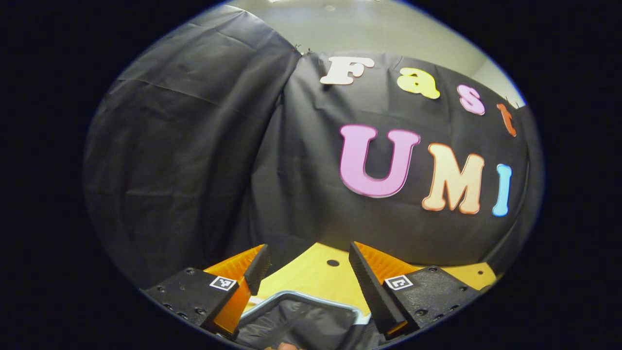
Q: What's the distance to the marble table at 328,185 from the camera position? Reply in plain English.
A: I can't find the marble table in this picture.
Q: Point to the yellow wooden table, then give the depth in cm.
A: 315,271, 44.8cm
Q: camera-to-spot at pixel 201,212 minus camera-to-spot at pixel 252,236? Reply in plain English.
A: Close to -26.3cm.
